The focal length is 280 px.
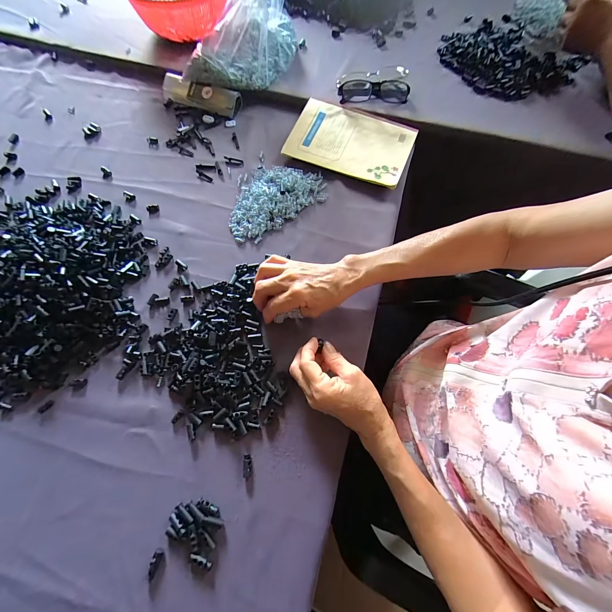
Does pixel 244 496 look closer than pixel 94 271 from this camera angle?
Yes

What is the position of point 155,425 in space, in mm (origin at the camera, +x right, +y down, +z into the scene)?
(-187, 149, 348)

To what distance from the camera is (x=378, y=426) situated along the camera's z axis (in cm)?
29.9

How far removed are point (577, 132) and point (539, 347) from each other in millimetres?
530

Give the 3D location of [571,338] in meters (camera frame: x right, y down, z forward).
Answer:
(0.203, 0.025, 0.214)

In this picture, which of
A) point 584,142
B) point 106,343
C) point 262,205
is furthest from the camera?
point 584,142

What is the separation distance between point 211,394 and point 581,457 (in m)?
0.339

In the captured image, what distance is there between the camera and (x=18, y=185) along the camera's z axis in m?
0.488

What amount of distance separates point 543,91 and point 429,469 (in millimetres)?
721

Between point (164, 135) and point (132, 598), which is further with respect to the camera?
point (164, 135)

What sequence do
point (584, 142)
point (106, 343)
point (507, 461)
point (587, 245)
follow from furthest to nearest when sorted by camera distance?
point (584, 142)
point (106, 343)
point (587, 245)
point (507, 461)

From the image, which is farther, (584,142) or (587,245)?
(584,142)

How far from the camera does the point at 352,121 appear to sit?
514 millimetres

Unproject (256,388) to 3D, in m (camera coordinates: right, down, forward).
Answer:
(-0.063, 0.105, 0.356)

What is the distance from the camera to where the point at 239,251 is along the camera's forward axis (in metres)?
0.434

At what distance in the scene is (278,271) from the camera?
1.160 ft

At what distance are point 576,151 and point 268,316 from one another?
0.603 metres

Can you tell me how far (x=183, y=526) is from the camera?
0.305m

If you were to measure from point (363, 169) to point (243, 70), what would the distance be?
30.7cm

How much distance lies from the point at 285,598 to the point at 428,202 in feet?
2.095

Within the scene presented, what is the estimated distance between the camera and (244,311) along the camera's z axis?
15.37 inches

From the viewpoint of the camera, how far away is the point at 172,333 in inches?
15.01

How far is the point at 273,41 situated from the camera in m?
0.545
